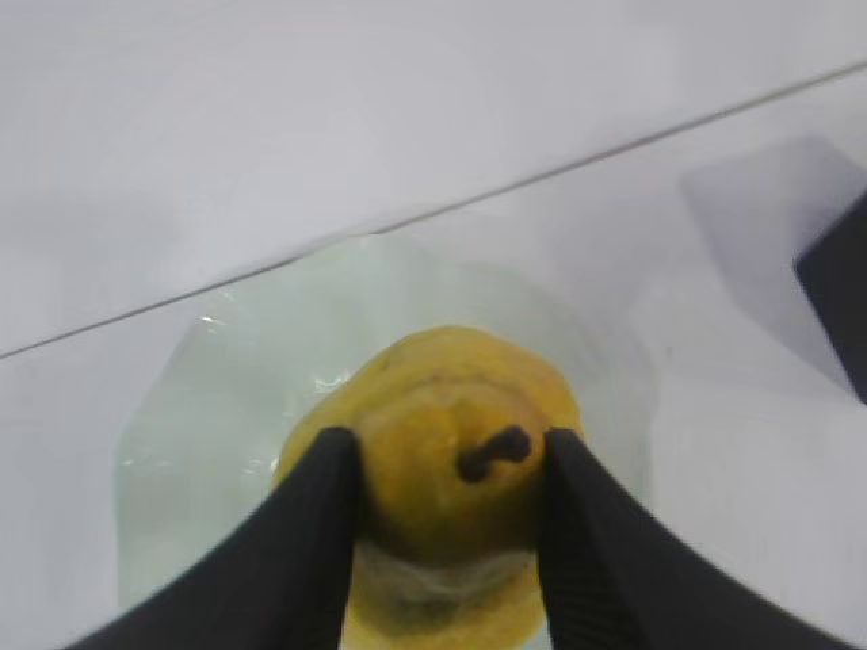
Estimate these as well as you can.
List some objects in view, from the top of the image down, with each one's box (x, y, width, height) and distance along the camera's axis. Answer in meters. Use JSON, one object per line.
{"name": "black box", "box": [795, 195, 72, 209], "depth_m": 0.286}
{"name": "pale green plate", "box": [117, 236, 526, 371], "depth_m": 0.314}

